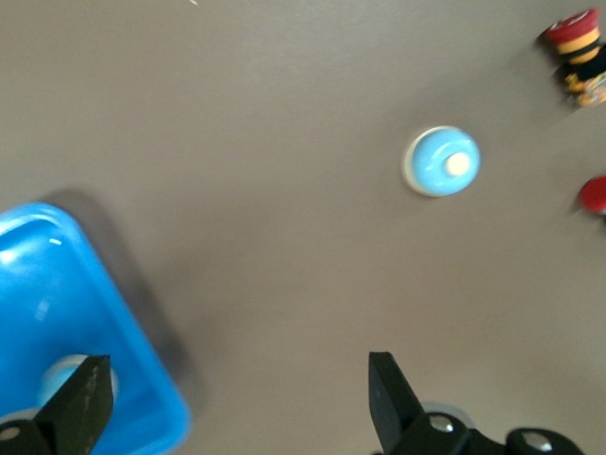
how far ahead along the gripper direction is the bright-blue tray seen at (16, 295)
Round it.
Answer: 24 centimetres
Should the end effector go left or right so it's aligned with the bright-blue tray seen at (16, 295)?
Answer: left
